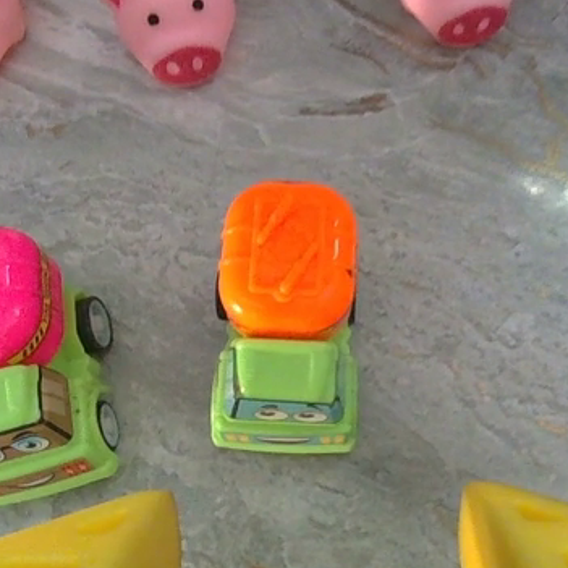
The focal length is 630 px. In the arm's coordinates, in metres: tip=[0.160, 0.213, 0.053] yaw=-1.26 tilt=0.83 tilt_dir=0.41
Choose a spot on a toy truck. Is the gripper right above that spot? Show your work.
Toy truck: at (287, 271)
Spot straight below the gripper: (342, 522)
Error right in the picture ≈ -0.005 m
Error up in the picture ≈ 0.041 m
Picture right, in the arm's axes = (cos(yaw), sin(yaw)) = (cos(-1.26), sin(-1.26)) = (0.306, -0.952)
Picture up, in the arm's axes = (-sin(yaw), cos(yaw)) = (0.952, 0.306)
Move = error right · picture right + error up · picture up = -0.005 · (0.306, -0.952) + 0.041 · (0.952, 0.306) = (0.038, 0.017) m
New position = tip + move = (0.160, 0.213) + (0.038, 0.017) = (0.198, 0.230) m
Length of the move = √(0.038² + 0.017²) = 0.042 m
Lined up (within 0.02 m)? 0.042 ≥ 0.02, so no
